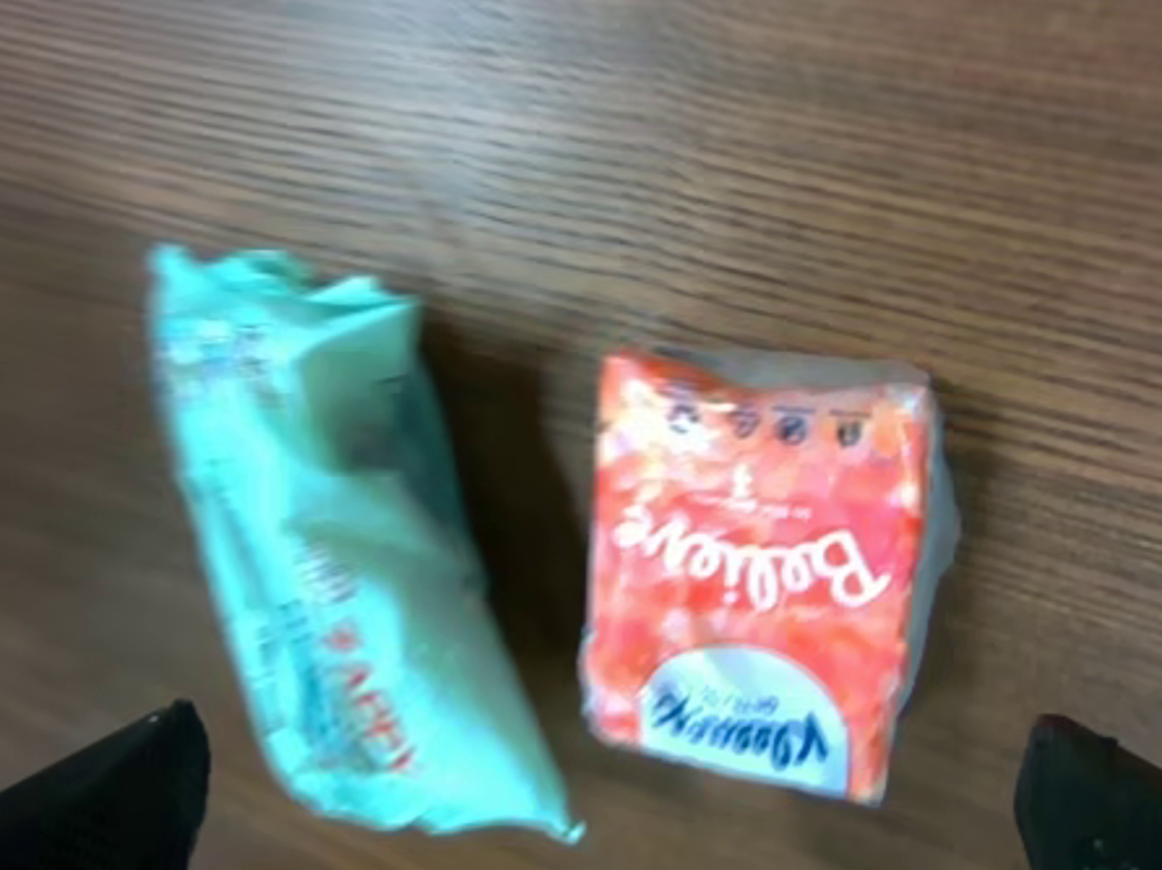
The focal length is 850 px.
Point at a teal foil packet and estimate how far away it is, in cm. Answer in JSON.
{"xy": [402, 746], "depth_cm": 14.4}
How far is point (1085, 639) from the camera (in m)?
0.152
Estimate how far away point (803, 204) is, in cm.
15.2
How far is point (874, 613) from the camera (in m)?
0.133
